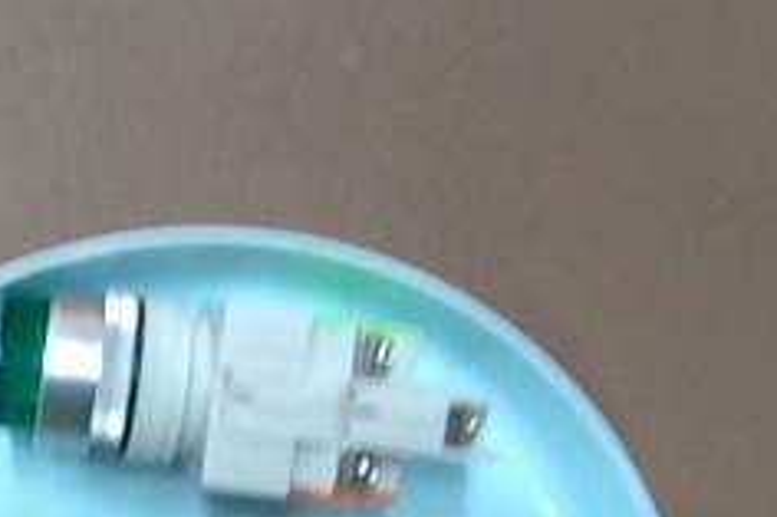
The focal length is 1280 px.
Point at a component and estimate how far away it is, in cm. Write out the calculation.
Pixel: (294, 406)
Opposite edges: (229, 492), (250, 305)
Span in pixels = √((250 - 229)² + (492 - 305)²) = 188 px
True span ≈ 3.0 cm
Distance = focal length × true span / span in pixels = 1280 × 3.0 / 188 = 20.4 cm
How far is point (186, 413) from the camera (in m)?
0.208
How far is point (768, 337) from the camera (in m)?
0.255
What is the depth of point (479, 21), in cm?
23.7
